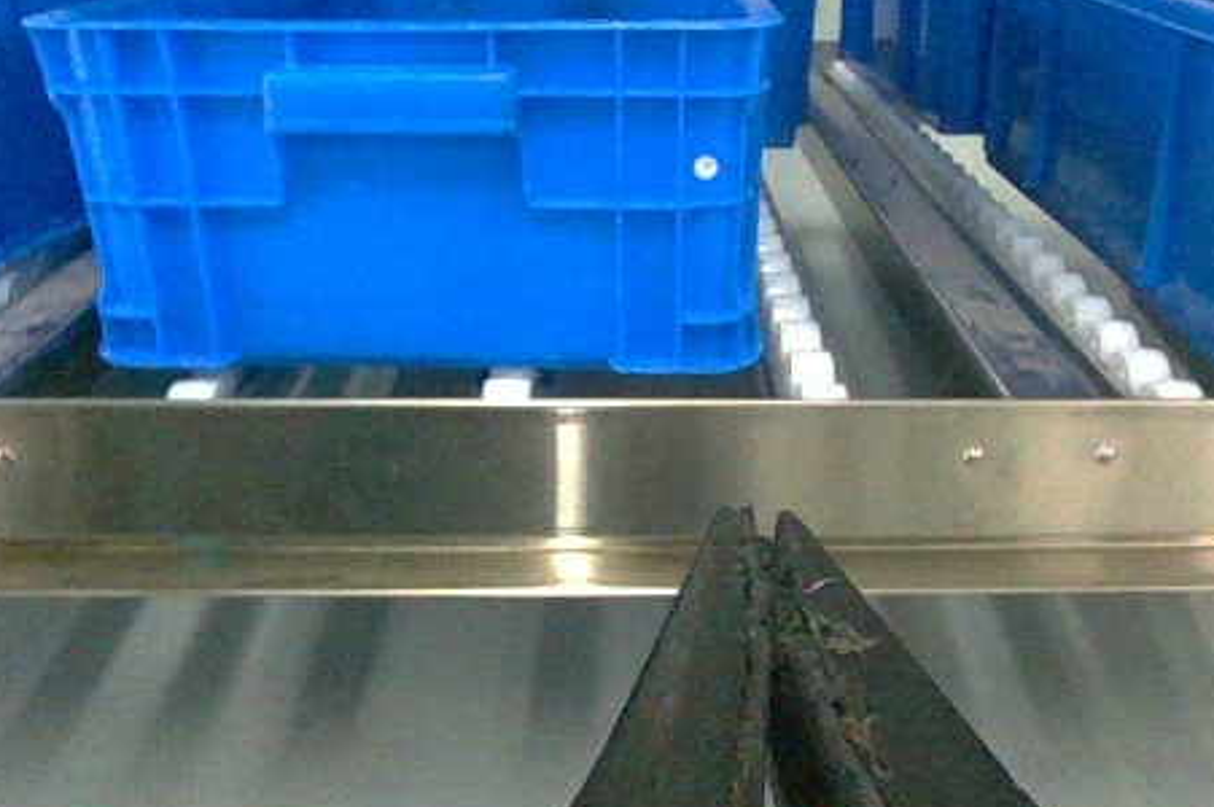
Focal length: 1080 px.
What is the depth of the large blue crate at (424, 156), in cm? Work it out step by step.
Actual size ≈ 29.7 cm
Edge pixels: (75, 154), (756, 158)
Size in pixels = √((756 - 75)² + (158 - 154)²) = 681 px
Depth = focal length · actual size / size in pixels = 1080 · 29.7 / 681 = 47.1 cm
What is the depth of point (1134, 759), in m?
0.725
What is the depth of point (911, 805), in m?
0.065
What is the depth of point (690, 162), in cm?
46.0
